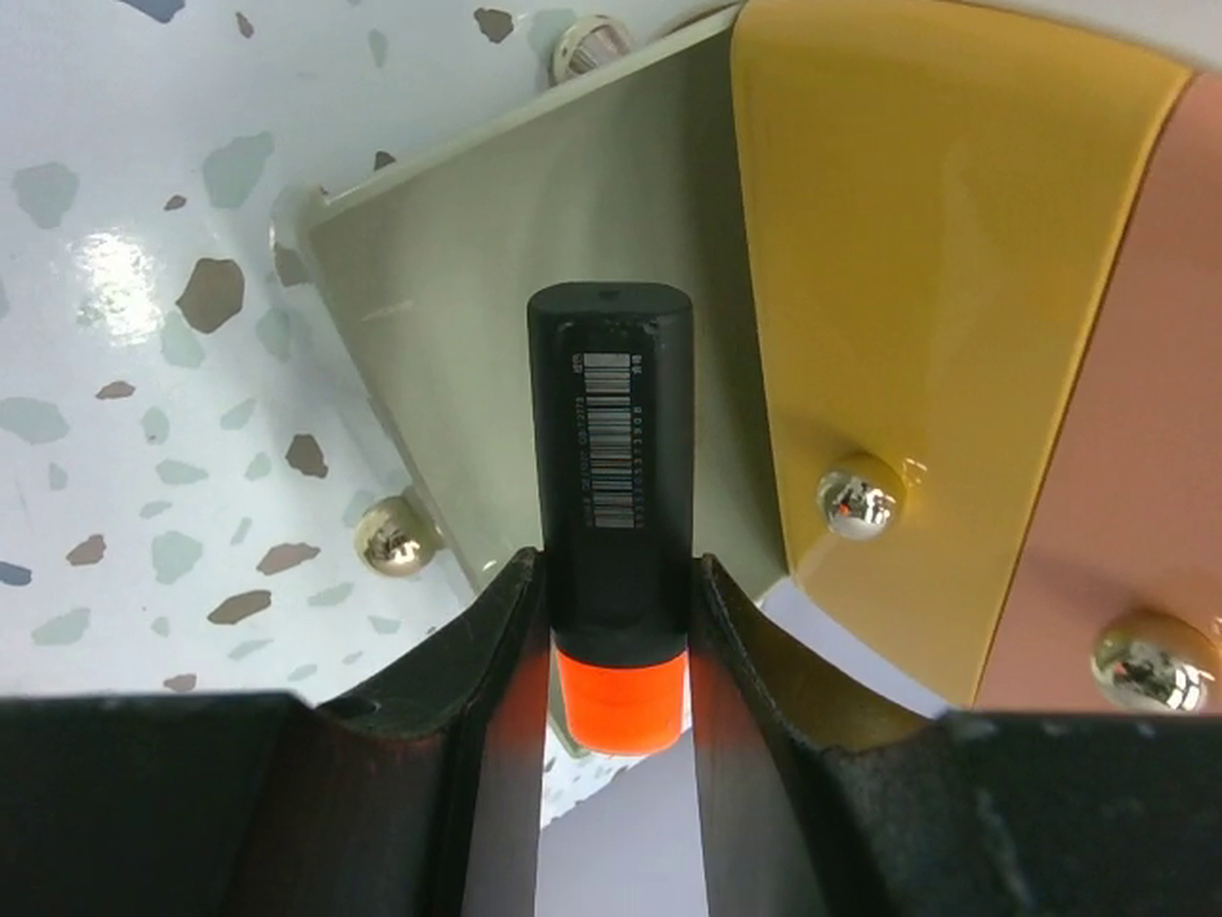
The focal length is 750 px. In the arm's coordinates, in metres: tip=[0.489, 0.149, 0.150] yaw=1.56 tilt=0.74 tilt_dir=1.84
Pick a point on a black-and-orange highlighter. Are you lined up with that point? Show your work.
Black-and-orange highlighter: at (611, 459)
Going straight down, the gripper lands at: (334, 318)
Gap right in the picture ≈ -0.008 m (as if seen from straight overhead; perspective puts the point's pixel right of the landing spot)
Gap up in the picture ≈ 0.035 m (as if seen from straight overhead; perspective puts the point's pixel below the landing spot)
Picture right, in the arm's axes = (cos(yaw), sin(yaw)) = (cos(1.56), sin(1.56)) = (0.011, 1.000)
Picture up, in the arm's axes = (-sin(yaw), cos(yaw)) = (-1.000, 0.011)
Move = gap right × picture right + gap up × picture up = -0.008 × (0.011, 1.000) + 0.035 × (-1.000, 0.011) = (-0.035, -0.008) m
Goal = tip + move = (0.489, 0.149) + (-0.035, -0.008) = (0.454, 0.141) m
Length of the move = √((-0.035)² + (-0.008)²) = 0.036 m
Lined up (within 0.02 m)? 0.036 ≥ 0.02, so no
